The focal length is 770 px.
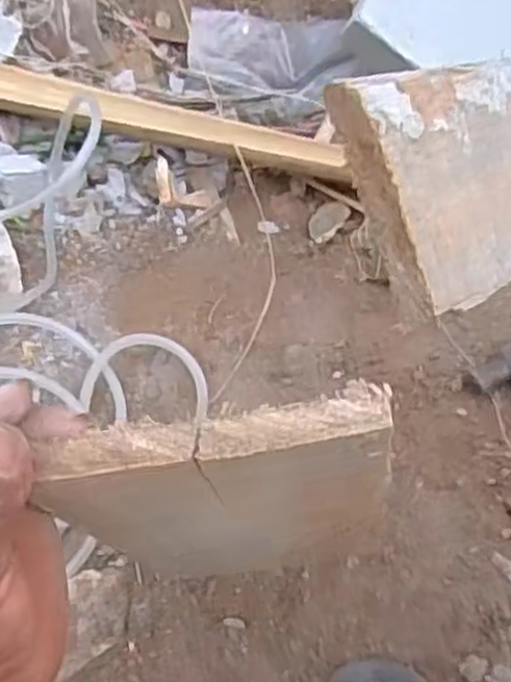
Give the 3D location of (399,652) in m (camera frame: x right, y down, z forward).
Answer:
(0.114, 0.245, 0.579)

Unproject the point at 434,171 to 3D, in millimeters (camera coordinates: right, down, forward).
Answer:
(65, -60, 289)

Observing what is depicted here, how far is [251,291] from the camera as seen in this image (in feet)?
2.643

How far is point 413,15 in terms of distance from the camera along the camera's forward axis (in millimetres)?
791

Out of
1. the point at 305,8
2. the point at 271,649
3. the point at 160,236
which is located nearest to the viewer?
the point at 271,649

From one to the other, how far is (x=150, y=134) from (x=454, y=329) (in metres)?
0.380

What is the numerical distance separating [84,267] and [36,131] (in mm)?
173

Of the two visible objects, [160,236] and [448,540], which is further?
[160,236]

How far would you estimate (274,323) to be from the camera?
2.462 feet

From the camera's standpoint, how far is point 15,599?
11.48 inches

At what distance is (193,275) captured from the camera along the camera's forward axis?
2.728 feet

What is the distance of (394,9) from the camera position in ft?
2.601

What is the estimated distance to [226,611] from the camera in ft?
1.982

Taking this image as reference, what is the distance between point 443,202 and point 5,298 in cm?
51.6

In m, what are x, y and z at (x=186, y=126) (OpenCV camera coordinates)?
(-0.072, -0.224, 0.863)

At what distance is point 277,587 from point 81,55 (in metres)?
0.629

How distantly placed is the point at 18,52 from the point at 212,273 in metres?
0.302

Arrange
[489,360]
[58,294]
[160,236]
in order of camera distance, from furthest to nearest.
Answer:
[160,236] → [58,294] → [489,360]

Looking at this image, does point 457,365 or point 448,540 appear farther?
point 457,365

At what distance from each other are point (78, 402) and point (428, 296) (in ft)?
1.406

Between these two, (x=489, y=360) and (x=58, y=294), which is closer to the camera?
(x=489, y=360)

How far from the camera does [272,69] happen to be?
98.0cm

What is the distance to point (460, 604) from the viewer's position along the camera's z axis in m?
0.583
